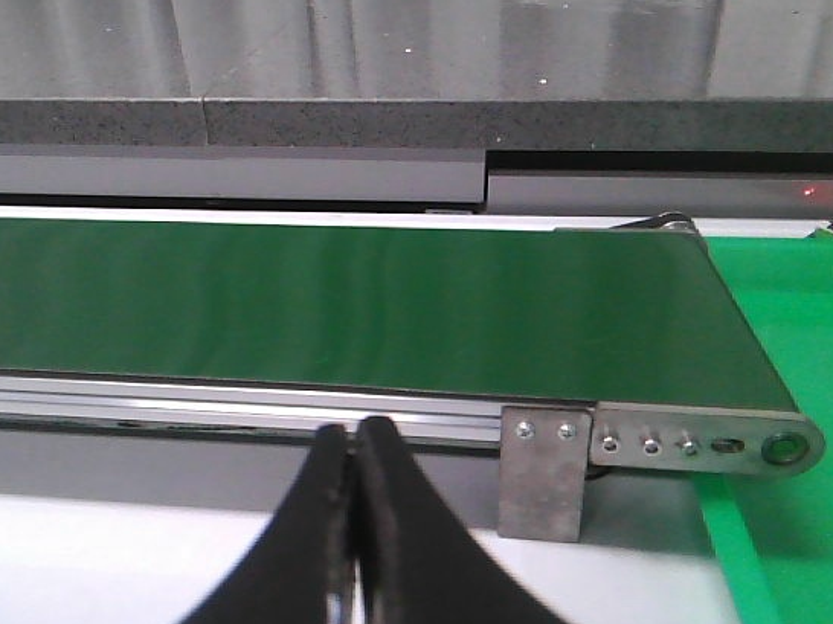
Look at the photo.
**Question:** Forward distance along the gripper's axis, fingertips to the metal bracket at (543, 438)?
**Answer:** 6.0 inches

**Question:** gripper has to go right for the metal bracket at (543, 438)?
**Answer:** yes

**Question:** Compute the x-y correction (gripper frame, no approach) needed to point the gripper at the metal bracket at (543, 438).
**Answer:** right 2.8 inches, down 3.6 inches

